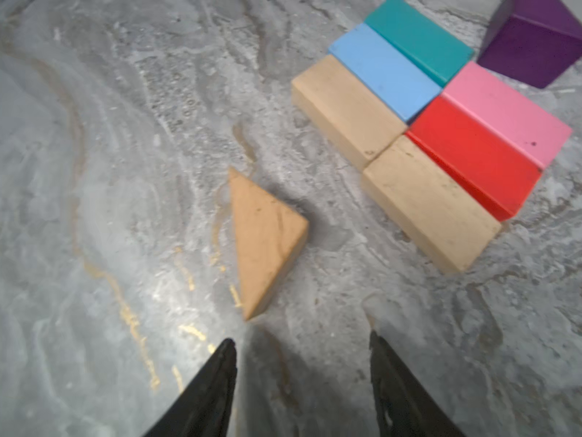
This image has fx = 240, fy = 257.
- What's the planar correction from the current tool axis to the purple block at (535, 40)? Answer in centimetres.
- Move 12.5 centimetres right and 10.7 centimetres up.
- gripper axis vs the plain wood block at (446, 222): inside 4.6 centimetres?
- No.
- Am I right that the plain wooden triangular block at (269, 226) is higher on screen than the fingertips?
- Yes.
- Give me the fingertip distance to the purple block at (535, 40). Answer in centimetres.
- Something like 19.1 centimetres.
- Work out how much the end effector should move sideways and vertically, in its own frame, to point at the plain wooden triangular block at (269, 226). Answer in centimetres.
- Go 1.6 centimetres left and 4.0 centimetres up.
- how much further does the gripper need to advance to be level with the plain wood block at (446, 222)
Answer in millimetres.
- About 36 millimetres.
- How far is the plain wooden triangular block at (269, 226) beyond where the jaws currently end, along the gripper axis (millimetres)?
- About 23 millimetres.
